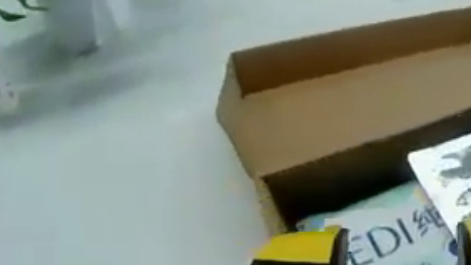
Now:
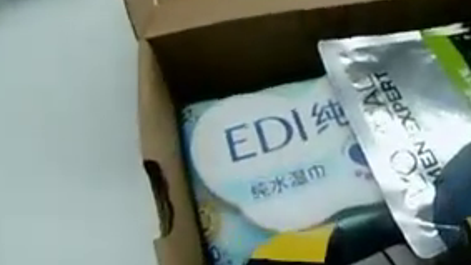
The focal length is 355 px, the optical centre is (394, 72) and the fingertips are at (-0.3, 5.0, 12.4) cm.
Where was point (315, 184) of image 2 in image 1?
out of view
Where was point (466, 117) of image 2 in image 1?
out of view
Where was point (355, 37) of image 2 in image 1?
[438, 145]
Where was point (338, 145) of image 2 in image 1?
[439, 244]
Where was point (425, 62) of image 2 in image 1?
out of view
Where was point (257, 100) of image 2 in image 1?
[363, 212]
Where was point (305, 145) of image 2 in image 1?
[412, 247]
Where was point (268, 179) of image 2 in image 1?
out of view
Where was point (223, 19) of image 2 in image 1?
[327, 153]
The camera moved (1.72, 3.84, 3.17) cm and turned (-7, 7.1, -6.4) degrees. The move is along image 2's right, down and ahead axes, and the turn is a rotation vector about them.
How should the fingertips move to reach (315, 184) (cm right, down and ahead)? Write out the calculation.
In image 1: out of view, so can't triangulate
Depth by eye: about 13.8 cm
Right of the camera: about -3.3 cm
Down from the camera: about 4.6 cm
From the fingertips = (right, down, depth) - fingertips = (-3.3, 4.6, 13.8) - (-0.3, 5.0, 12.4) = (-3.0, -0.4, 1.4) cm
Between the fingers? maybe
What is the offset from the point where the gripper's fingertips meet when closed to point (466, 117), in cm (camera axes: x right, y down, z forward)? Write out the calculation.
In image 1: out of view, so can't triangulate
Depth by eye: about 17.4 cm
Right of the camera = (x - centre x) * depth / focal length = (466 - 394) * 17.4 / 355 = 3.5 cm
Down from the camera = (y - centre y) * depth / focal length = (117 - 72) * 17.4 / 355 = 2.2 cm
From the fingertips = (right, down, depth) - fingertips = (3.5, 2.2, 17.4) - (-0.3, 5.0, 12.4) = (3.8, -2.8, 5.0) cm
Between the fingers? no
